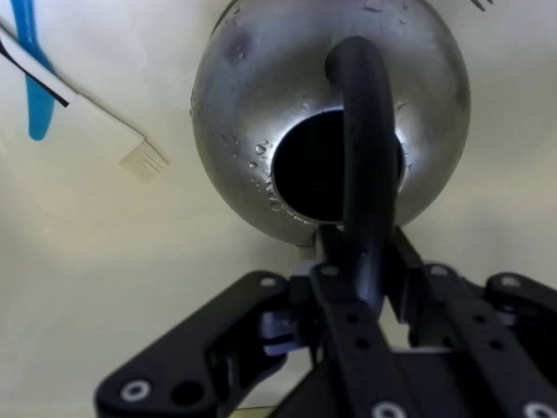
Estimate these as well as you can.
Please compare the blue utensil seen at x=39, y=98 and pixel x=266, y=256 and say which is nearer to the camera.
the blue utensil seen at x=39, y=98
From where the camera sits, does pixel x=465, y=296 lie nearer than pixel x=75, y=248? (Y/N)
Y
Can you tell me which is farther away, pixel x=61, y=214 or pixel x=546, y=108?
pixel x=61, y=214
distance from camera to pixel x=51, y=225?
412 mm
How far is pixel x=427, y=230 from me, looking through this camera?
396 mm
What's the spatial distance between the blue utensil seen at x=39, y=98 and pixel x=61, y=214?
116 mm
